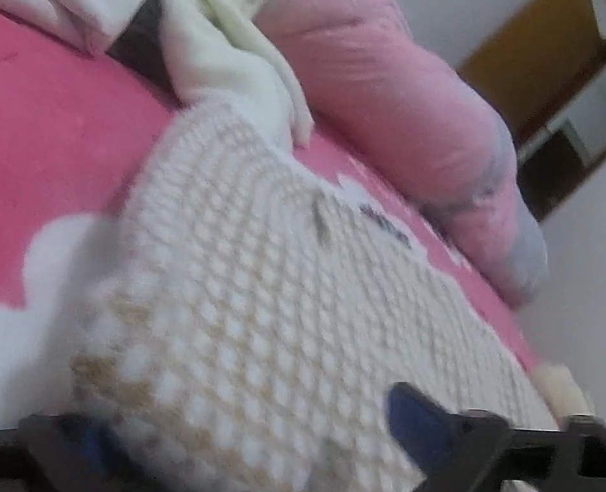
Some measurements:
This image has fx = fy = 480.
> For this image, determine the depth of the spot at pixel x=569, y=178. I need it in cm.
219.3 cm
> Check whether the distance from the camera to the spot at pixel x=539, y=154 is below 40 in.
no
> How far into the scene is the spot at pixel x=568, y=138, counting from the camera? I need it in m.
2.547 m
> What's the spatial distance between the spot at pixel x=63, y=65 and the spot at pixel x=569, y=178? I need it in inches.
96.5 in
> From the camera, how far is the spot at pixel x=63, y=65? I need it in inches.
11.4 in
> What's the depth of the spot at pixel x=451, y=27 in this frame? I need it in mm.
2385 mm
